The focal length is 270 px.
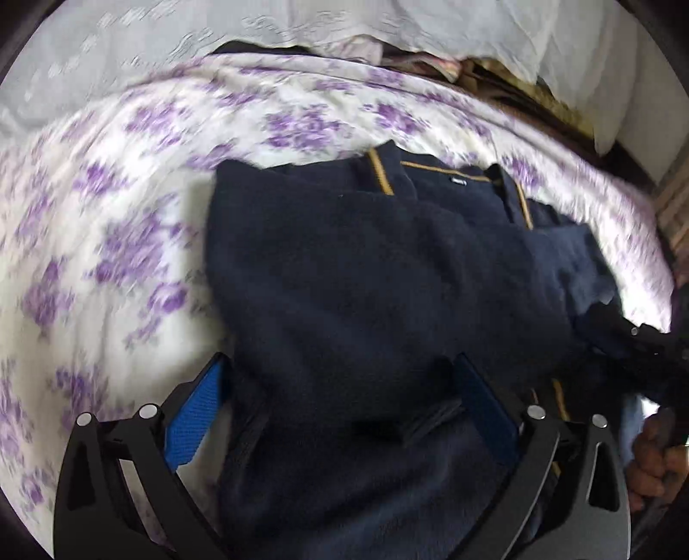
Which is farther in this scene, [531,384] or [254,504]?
[531,384]

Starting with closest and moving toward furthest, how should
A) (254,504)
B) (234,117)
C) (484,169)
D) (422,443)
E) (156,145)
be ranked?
(254,504) < (422,443) < (156,145) < (234,117) < (484,169)

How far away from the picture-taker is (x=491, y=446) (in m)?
0.068

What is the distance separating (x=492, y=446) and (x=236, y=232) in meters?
0.143

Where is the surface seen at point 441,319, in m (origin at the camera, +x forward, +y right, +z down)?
(0.120, 0.048, 0.018)

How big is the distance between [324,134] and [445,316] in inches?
7.09

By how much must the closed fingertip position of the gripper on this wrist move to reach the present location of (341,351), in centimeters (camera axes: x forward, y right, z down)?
(-2.9, 0.0, -0.8)

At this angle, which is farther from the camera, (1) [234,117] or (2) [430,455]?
(1) [234,117]

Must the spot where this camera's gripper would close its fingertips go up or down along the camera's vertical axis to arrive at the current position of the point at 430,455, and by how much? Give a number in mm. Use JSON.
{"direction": "down", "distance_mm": 36}

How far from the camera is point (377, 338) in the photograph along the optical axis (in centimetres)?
10.9

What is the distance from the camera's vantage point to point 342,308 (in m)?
0.114

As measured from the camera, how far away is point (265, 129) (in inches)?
7.79

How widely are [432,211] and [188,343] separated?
156 mm

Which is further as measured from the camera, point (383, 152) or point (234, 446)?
point (383, 152)

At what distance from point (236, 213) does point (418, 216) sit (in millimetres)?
102

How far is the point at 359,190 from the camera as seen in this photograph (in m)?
0.167

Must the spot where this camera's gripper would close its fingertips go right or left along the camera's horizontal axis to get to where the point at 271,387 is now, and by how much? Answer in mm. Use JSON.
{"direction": "left", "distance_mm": 26}

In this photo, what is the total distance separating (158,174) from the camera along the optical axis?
0.509ft

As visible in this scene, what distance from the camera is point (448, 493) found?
0.081 meters

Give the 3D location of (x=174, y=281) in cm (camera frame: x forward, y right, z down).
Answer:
(11.9, -8.7, -0.1)

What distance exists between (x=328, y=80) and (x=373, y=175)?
0.534ft

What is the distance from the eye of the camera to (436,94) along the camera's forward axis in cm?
24.1

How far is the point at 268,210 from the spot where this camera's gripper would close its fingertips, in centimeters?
8.2

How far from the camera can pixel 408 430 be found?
0.299ft

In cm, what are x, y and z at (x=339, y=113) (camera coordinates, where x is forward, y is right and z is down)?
(21.4, -0.2, -15.9)

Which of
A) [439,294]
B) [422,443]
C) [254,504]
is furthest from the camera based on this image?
[439,294]

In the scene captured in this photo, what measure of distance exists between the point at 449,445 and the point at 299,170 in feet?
0.580
